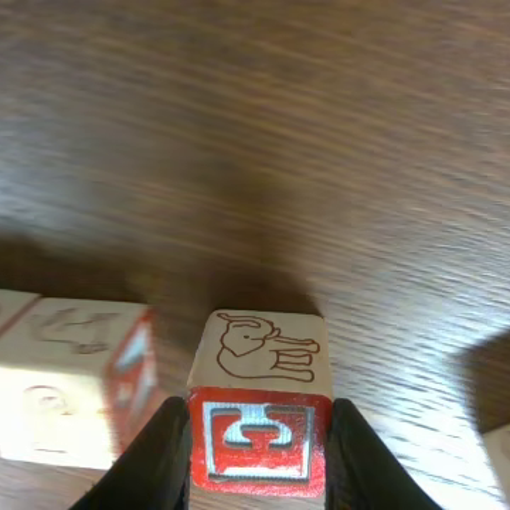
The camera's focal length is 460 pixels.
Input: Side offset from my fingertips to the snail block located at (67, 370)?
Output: Maybe 1.6 in left.
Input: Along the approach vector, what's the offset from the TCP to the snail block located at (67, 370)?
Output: Roughly 0.3 in ahead of the tips.
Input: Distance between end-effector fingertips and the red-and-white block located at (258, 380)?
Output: Around 0.4 in, I'd say.
